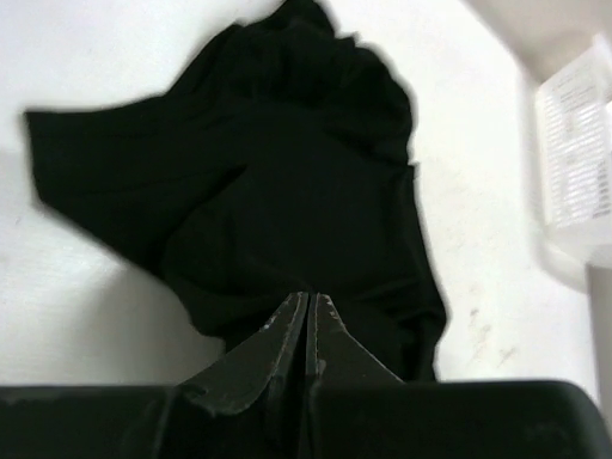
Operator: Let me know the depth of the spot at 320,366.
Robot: The spot at 320,366 lies at roughly 8.4cm from the camera.
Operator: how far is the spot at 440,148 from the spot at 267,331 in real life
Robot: The actual distance between the spot at 267,331 and the spot at 440,148 is close to 46.5cm.
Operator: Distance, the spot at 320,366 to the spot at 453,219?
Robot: The 3D distance between the spot at 320,366 and the spot at 453,219 comes to 46.5cm.
